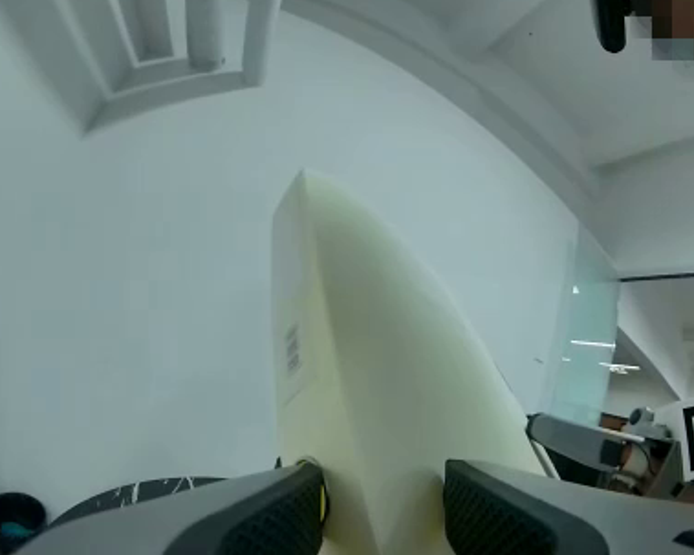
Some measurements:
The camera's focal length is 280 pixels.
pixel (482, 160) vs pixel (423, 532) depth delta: 1.40 m
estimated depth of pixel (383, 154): 1.24 m
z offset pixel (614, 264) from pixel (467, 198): 0.47 m
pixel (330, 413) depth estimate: 0.09 m
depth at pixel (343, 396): 0.10 m
